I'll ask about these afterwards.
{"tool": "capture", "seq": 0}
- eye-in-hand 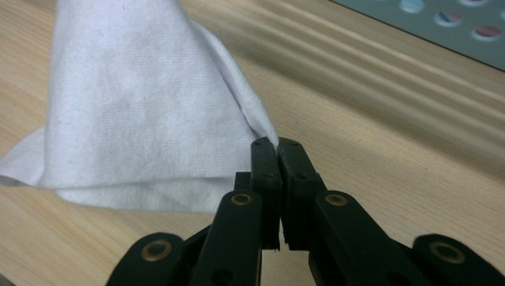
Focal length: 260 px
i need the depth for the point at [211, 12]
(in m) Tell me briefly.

Roughly 0.146 meters from the viewpoint.

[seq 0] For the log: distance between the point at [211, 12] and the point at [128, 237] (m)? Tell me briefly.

roughly 0.137 meters

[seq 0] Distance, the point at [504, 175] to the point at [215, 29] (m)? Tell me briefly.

Just about 0.159 meters.

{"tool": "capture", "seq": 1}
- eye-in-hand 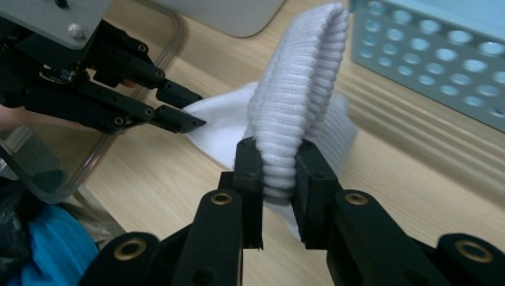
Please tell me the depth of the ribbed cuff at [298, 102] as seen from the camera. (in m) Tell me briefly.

Somewhere near 0.086 meters.

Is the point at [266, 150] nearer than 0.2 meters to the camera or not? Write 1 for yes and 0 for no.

1

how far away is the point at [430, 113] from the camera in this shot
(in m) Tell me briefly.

0.190 meters from the camera.

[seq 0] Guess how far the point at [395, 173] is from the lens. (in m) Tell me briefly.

Estimated at 0.125 meters.

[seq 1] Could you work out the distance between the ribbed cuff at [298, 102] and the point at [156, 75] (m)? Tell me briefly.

It's about 0.147 meters.

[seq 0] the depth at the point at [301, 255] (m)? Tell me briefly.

Maybe 0.131 meters.

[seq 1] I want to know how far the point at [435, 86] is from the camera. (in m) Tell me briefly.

Estimated at 0.175 meters.

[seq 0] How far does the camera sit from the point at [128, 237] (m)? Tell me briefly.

Its depth is about 0.148 meters.

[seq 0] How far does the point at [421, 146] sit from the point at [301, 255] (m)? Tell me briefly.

My estimate is 0.079 meters.

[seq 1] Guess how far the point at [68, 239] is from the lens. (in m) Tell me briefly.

The depth is 0.267 meters.

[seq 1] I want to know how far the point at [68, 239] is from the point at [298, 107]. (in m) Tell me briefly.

Around 0.296 meters.

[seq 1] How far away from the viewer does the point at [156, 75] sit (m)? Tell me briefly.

Looks like 0.197 meters.

